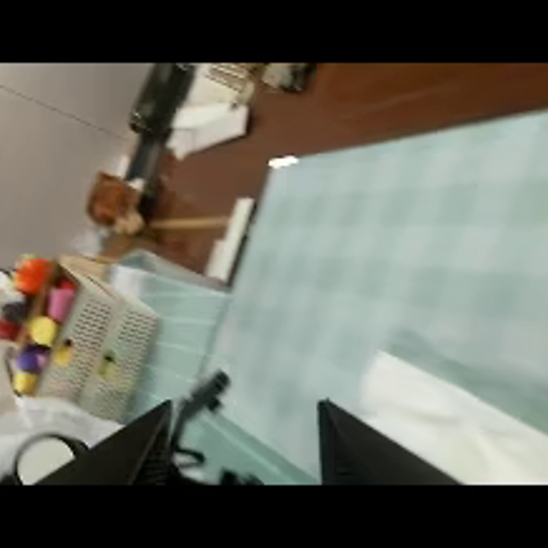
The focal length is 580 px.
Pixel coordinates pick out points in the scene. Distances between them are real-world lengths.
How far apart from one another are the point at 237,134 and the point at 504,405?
25.79 inches

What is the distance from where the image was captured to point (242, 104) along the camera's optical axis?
959 millimetres

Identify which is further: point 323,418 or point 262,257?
point 262,257

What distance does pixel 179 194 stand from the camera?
3.615 ft

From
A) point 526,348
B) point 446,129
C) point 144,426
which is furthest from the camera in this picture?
point 446,129

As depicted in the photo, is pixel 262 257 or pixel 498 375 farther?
pixel 262 257

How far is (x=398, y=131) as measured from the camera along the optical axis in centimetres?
60.2

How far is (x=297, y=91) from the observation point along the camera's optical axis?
2.666 feet

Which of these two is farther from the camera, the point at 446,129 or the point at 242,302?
the point at 242,302

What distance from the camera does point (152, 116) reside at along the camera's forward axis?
1.26 metres

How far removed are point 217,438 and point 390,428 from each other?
0.31m

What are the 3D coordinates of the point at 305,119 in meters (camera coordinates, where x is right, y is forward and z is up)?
(0.041, 0.772, 0.202)

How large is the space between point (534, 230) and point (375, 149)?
23.0 cm

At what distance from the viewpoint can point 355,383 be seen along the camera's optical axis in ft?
1.79

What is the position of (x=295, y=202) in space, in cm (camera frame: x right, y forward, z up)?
(2.6, 73.2, 9.0)

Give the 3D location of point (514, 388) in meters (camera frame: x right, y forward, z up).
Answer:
(0.167, 0.409, -0.080)

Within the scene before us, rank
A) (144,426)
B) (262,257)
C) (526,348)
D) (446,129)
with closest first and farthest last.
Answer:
(144,426), (526,348), (446,129), (262,257)

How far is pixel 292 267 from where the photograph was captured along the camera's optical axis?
2.278 feet

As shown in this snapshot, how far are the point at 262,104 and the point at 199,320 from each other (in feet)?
1.13

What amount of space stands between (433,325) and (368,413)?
0.09m

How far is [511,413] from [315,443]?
0.21m

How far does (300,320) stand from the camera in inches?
25.57

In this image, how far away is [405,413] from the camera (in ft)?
1.54
